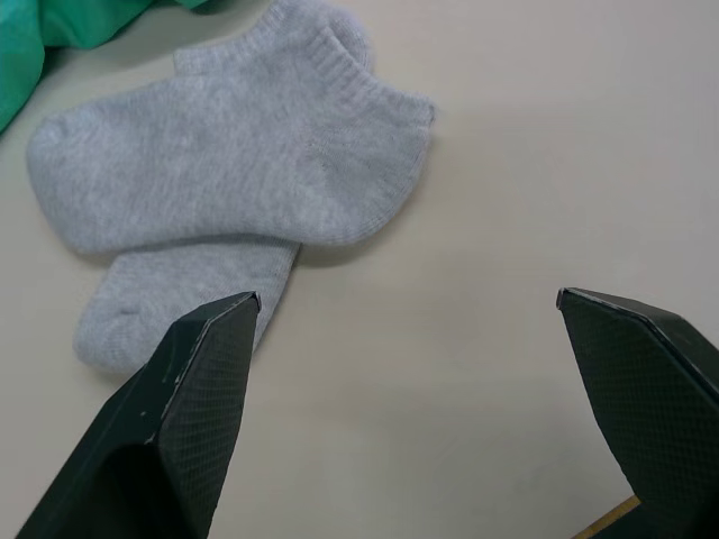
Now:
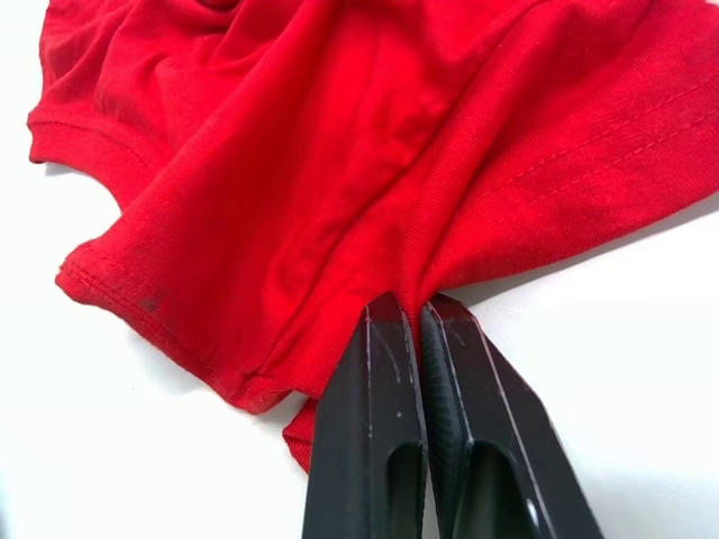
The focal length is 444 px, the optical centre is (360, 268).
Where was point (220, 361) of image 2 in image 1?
out of view
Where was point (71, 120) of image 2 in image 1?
out of view
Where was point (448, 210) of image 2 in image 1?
out of view
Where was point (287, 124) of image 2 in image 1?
out of view
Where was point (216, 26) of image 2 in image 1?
out of view
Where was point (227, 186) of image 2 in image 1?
out of view
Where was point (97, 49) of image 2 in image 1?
out of view
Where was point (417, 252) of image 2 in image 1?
out of view
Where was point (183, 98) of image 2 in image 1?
out of view
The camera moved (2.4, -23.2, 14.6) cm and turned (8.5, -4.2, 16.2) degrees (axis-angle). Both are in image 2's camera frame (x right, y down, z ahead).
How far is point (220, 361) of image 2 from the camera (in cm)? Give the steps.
Match in image 1: out of view, so can't triangulate
Depth by eye ≈ 10.5 cm
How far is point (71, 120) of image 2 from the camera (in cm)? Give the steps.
Match in image 1: out of view, so can't triangulate
Depth by eye ≈ 16.7 cm
